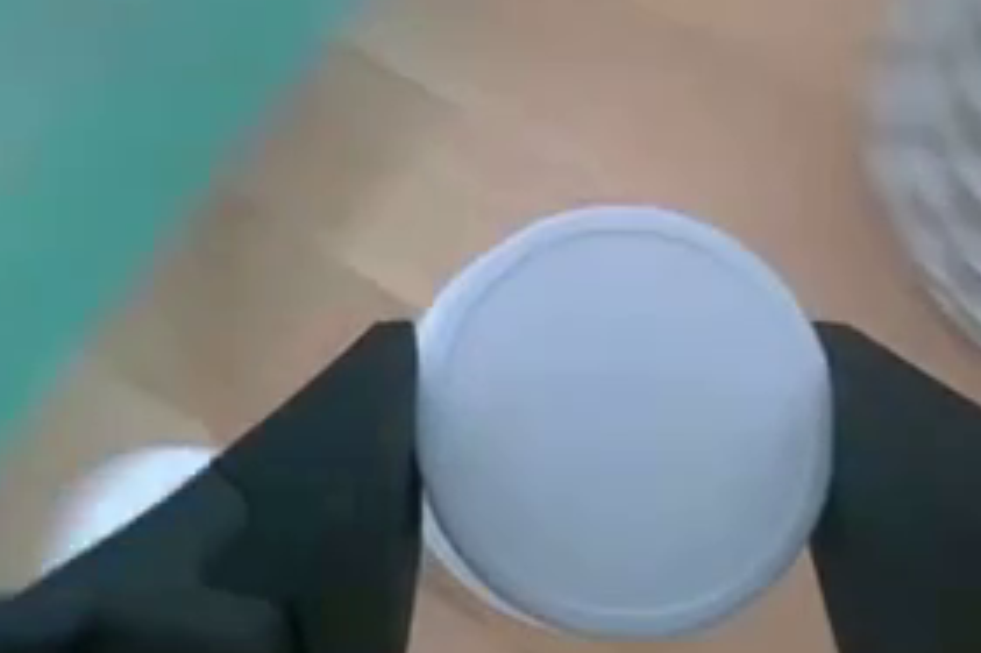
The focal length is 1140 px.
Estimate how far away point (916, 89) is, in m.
0.21
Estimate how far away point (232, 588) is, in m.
0.06
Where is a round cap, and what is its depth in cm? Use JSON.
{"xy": [623, 371], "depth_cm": 9.1}
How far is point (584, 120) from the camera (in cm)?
26.7
